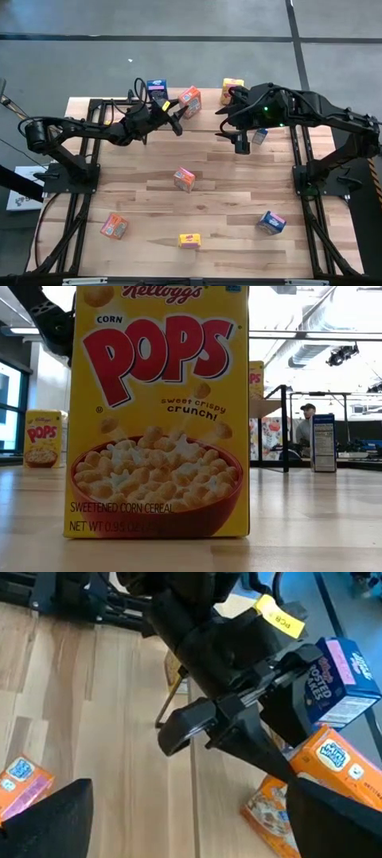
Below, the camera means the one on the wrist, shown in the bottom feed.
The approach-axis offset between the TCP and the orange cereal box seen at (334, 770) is 0.153 m.
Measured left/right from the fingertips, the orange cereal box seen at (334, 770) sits 0.119 m right.
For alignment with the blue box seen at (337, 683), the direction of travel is right.
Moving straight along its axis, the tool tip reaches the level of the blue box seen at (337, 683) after 0.243 m.
